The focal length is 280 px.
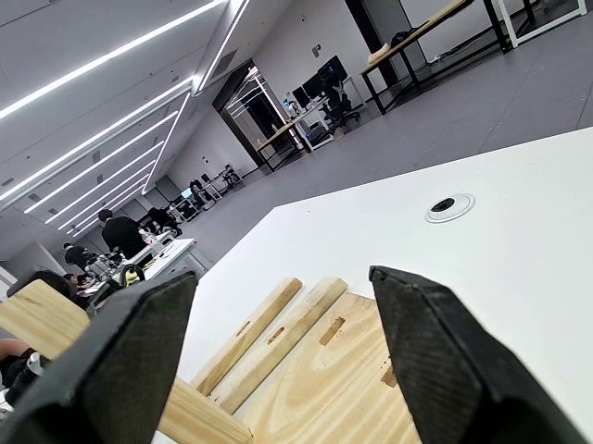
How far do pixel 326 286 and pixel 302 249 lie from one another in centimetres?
19.2

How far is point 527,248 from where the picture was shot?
9.50 inches

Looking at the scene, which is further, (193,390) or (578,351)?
(193,390)

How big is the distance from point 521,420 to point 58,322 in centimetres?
24.2

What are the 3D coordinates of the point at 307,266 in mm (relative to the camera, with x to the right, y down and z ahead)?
(27, 34, 477)

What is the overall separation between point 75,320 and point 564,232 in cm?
38.1

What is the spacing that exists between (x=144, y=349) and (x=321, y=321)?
9.72 inches

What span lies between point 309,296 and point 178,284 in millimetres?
294

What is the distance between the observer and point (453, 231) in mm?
315

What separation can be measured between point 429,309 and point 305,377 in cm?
21.3

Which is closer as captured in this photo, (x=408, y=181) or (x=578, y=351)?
(x=578, y=351)

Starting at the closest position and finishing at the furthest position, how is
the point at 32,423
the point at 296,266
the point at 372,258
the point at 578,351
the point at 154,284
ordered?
the point at 32,423
the point at 154,284
the point at 578,351
the point at 372,258
the point at 296,266

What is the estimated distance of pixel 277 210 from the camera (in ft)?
2.831

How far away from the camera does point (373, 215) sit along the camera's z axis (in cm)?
46.2

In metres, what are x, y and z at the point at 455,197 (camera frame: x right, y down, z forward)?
(0.209, -0.063, 0.357)

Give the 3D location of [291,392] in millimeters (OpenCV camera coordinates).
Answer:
(0, 129, 249)

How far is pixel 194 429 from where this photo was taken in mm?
221

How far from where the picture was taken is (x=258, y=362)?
0.323 m

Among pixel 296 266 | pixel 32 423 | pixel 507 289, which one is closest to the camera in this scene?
pixel 32 423

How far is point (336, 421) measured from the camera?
0.660 feet

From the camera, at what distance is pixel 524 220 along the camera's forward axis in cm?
26.4

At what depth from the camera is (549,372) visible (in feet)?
0.546
